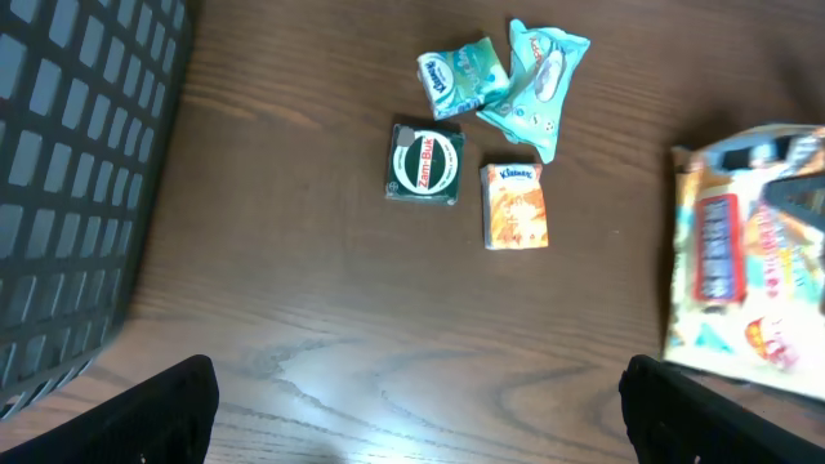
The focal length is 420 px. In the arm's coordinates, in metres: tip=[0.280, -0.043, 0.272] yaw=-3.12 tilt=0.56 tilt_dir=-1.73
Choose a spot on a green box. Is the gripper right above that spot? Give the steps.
Green box: pixel (428, 148)
Where the gripper would land: (379, 299)
Error right in the image ≈ 0.039 m
Error up in the image ≈ 0.130 m
Image right, in the arm's axes = (cos(yaw), sin(yaw)) = (cos(-3.12), sin(-3.12)) = (-1.000, -0.022)
Image up, in the arm's axes = (-sin(yaw), cos(yaw)) = (0.022, -1.000)
Move = error right × image right + error up × image up = 0.039 × (-1.000, -0.022) + 0.130 × (0.022, -1.000) = (-0.036, -0.131) m
Goal = tip + move = (0.280, -0.043) + (-0.036, -0.131) = (0.244, -0.174) m
Distance to move = √((-0.036)² + (-0.131)²) = 0.136 m
Lined up (within 0.02 m)? 0.136 ≥ 0.02, so no
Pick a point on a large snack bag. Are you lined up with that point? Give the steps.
Large snack bag: pixel (745, 334)
Where the gripper would land: (379, 299)
Error right in the image ≈ 0.326 m
Error up in the image ≈ -0.029 m
Image right, in the arm's axes = (cos(yaw), sin(yaw)) = (cos(-3.12), sin(-3.12)) = (-1.000, -0.022)
Image up, in the arm's axes = (-sin(yaw), cos(yaw)) = (0.022, -1.000)
Move = error right × image right + error up × image up = 0.326 × (-1.000, -0.022) + (-0.029) × (0.022, -1.000) = (-0.327, 0.022) m
Goal = tip + move = (0.280, -0.043) + (-0.327, 0.022) = (-0.047, -0.021) m
Distance to move = √((-0.327)² + 0.022²) = 0.328 m
Lined up (within 0.02 m)? 0.328 ≥ 0.02, so no
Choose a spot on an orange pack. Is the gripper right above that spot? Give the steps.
Orange pack: pixel (513, 197)
Where the gripper would land: (379, 299)
Error right in the image ≈ 0.111 m
Error up in the image ≈ 0.088 m
Image right, in the arm's axes = (cos(yaw), sin(yaw)) = (cos(-3.12), sin(-3.12)) = (-1.000, -0.022)
Image up, in the arm's axes = (-sin(yaw), cos(yaw)) = (0.022, -1.000)
Move = error right × image right + error up × image up = 0.111 × (-1.000, -0.022) + 0.088 × (0.022, -1.000) = (-0.109, -0.090) m
Goal = tip + move = (0.280, -0.043) + (-0.109, -0.090) = (0.171, -0.133) m
Distance to move = √((-0.109)² + (-0.090)²) = 0.141 m
Lined up (within 0.02 m)? 0.141 ≥ 0.02, so no
